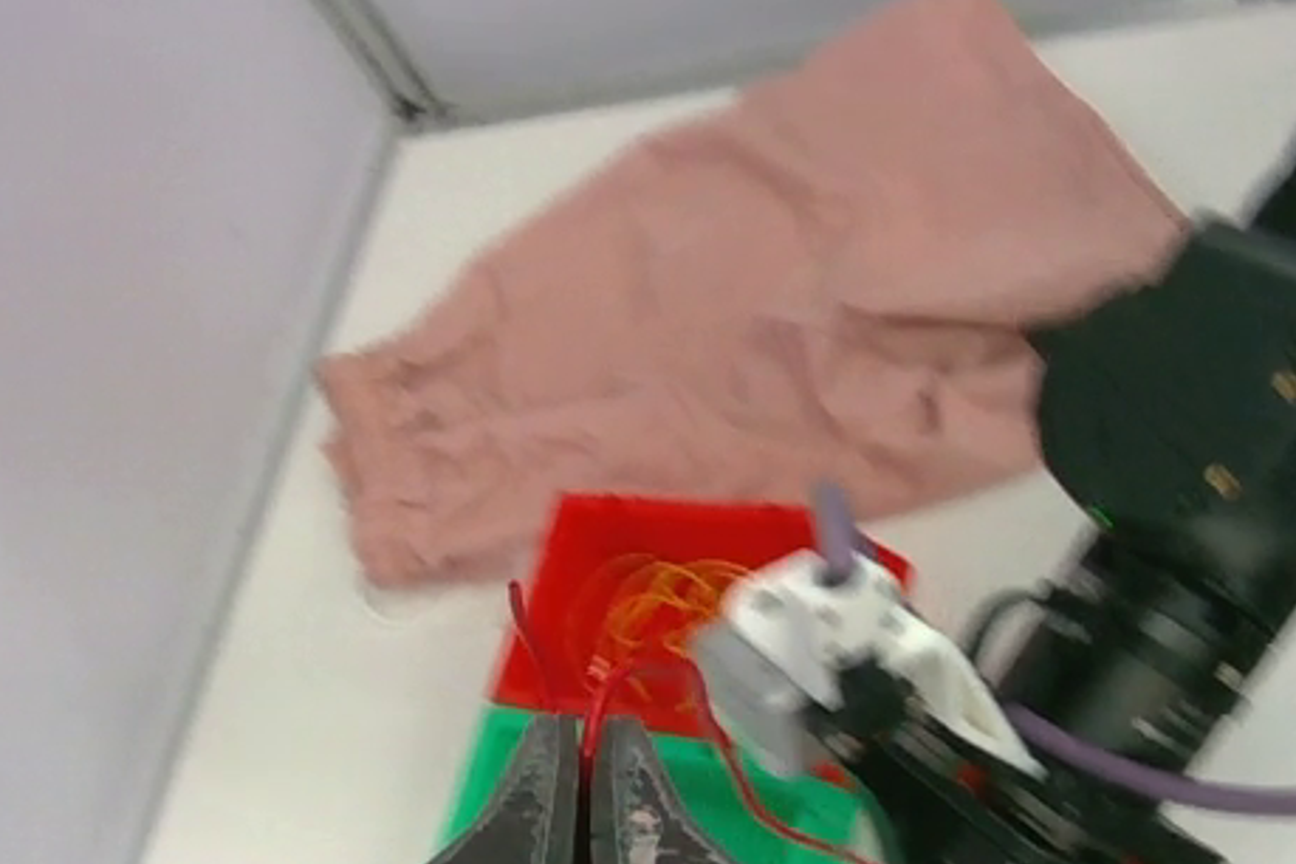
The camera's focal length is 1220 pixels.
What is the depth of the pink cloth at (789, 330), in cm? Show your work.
Physical span: about 49.0 cm
Edge pixels: (365, 564), (1122, 147)
Apparent span = sqrt((1122 - 365)^2 + (564 - 147)^2) = 864 px
Distance = focal length * physical span / apparent span = 1220 * 49.0 / 864 = 69.2 cm
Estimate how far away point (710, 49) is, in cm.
90.0
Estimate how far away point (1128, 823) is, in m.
0.31
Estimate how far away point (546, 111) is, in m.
0.95
